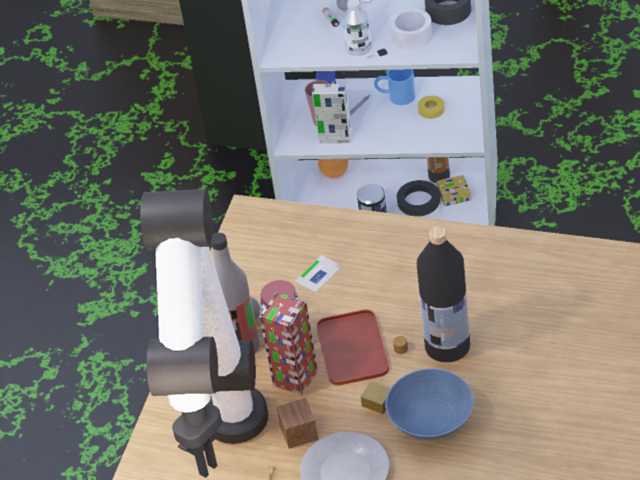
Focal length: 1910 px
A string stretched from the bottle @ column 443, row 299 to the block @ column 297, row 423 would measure 1.2 ft.
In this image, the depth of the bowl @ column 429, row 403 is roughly 11.7 ft.
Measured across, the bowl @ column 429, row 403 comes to 0.5 ft.
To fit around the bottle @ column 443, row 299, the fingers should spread 0.3 ft.
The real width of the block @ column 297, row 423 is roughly 0.2 ft.
